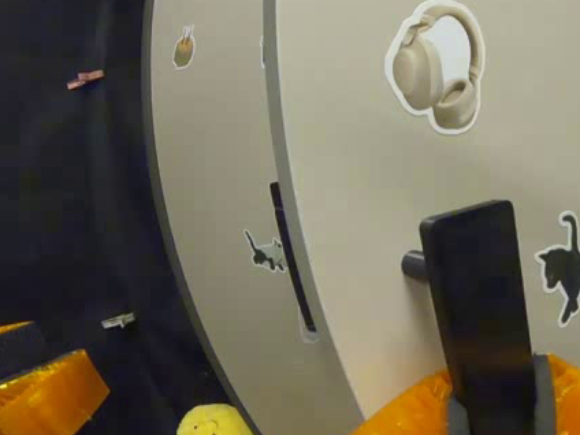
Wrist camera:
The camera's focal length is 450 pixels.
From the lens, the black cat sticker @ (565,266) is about 12 cm away.
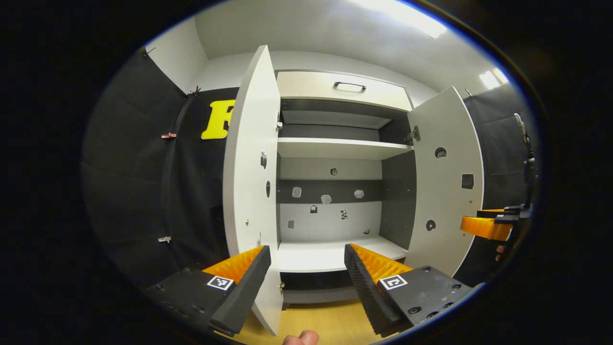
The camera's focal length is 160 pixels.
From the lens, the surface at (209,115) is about 76 cm away.
